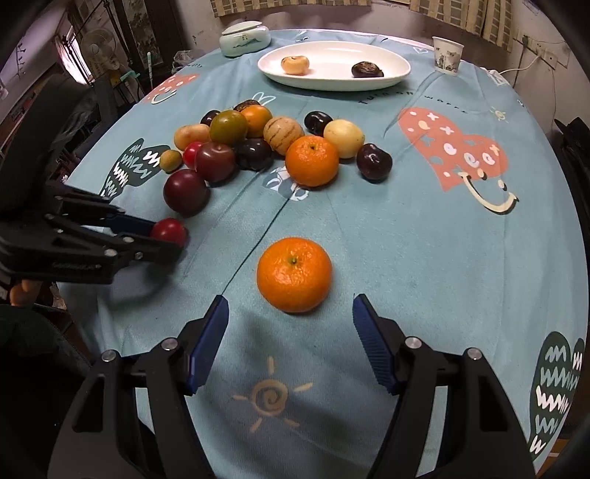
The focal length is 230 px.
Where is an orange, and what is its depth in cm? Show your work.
Location: (294, 273)
Endpoints: (256, 275), (331, 275)
Apparent span = 331 - 256 = 75 px
True span: about 4.3 cm
Distance from the camera = focal length * true span / apparent span = 230 * 4.3 / 75 = 13.2 cm
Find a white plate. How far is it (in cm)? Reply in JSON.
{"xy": [332, 60], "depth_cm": 32.7}
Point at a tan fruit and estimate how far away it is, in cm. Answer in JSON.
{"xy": [281, 130], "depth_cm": 18.6}
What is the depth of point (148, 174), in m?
0.236
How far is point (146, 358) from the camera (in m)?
0.066
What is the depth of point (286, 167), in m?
0.185
